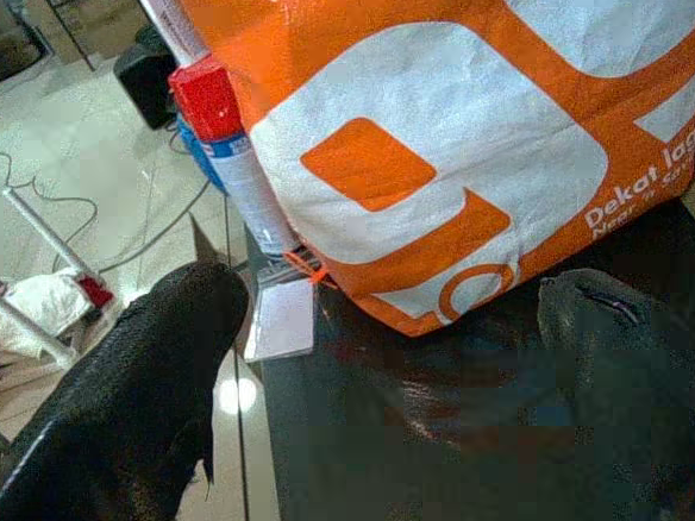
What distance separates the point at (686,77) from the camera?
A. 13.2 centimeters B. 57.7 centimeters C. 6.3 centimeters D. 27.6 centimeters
D
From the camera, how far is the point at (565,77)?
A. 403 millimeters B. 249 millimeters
B
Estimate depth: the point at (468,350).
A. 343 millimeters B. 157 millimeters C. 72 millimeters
A
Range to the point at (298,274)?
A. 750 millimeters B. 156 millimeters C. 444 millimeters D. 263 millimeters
C
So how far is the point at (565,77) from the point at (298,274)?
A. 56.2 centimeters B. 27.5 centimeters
B
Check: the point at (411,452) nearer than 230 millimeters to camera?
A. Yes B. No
B
